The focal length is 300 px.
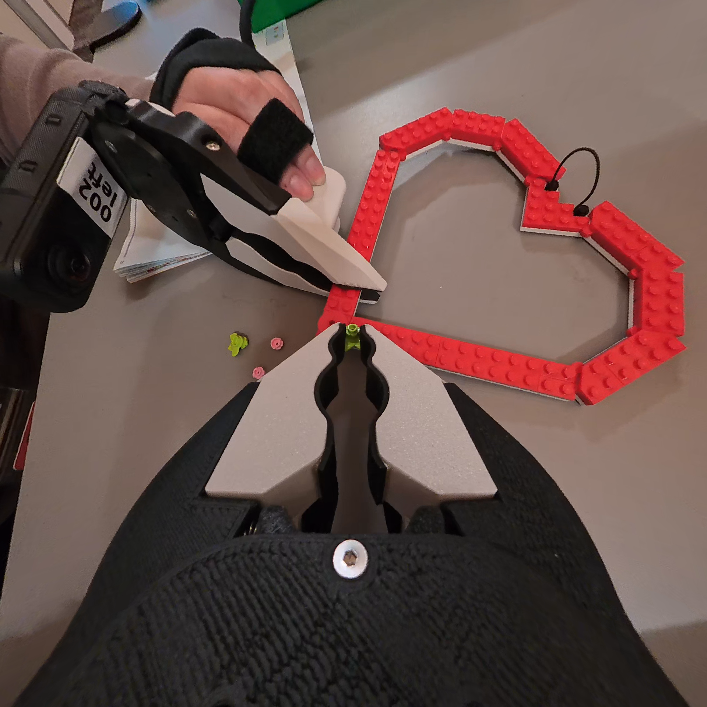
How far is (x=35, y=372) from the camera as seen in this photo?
0.29 meters

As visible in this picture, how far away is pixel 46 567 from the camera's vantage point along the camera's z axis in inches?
7.02

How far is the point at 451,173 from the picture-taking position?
199mm

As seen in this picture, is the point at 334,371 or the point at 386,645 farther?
the point at 334,371

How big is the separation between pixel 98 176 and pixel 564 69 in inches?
11.81

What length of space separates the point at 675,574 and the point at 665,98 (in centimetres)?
25.7

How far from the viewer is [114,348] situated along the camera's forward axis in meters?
0.22

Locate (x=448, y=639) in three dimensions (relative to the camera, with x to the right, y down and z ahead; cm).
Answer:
(1.3, 4.0, 4.2)

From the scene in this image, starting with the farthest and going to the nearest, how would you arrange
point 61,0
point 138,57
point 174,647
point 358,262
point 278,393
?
point 61,0 > point 138,57 > point 358,262 > point 278,393 > point 174,647

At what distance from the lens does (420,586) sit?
0.154 ft

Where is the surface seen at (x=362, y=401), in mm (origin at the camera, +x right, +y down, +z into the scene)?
(5, 27, 168)

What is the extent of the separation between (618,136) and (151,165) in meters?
0.26

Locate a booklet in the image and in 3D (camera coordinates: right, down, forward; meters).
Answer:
(160, 252), at (-0.148, -0.078, 0.228)

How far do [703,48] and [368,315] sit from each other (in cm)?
26.5

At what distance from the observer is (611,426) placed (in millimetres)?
138

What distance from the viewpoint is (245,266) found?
0.659 ft

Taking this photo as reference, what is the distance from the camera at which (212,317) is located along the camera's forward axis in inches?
8.16

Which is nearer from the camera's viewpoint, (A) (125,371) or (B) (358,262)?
(B) (358,262)
